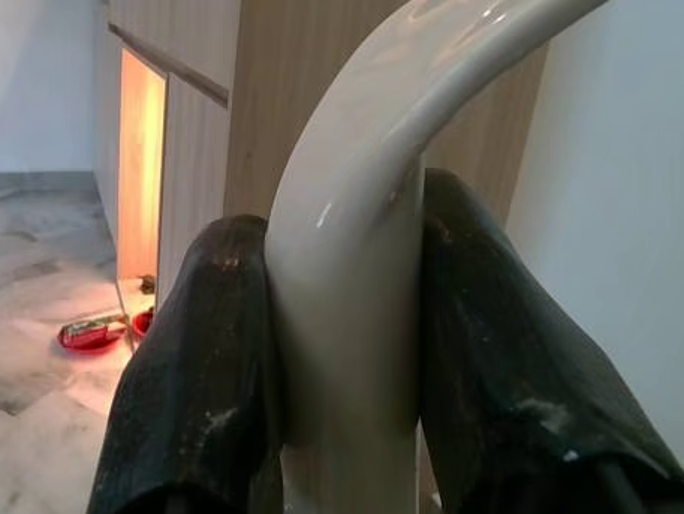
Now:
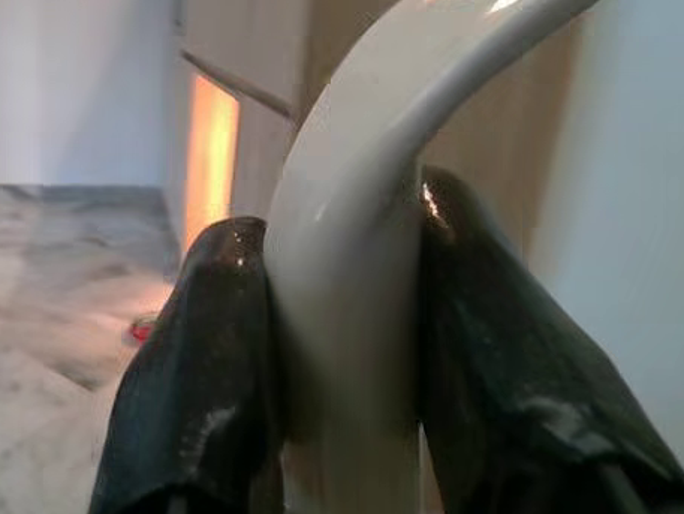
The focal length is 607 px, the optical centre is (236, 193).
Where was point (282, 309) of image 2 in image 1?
on the gripper
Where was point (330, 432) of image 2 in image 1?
on the gripper
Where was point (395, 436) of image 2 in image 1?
on the gripper
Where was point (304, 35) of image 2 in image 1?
[238, 2]
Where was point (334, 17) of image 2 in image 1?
out of view
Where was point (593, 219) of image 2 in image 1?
[575, 214]
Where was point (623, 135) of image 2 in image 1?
[610, 118]
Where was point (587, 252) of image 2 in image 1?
[568, 252]
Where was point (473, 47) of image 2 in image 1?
on the gripper
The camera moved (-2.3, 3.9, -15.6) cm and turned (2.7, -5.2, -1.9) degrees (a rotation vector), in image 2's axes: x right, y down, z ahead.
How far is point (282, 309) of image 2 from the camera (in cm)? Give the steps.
Same point in image 1: it moves with the camera, so can't triangulate
Depth by eye ≈ 7.4 cm
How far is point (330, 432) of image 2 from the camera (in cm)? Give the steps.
Same point in image 1: it moves with the camera, so can't triangulate
Depth by eye ≈ 7.6 cm
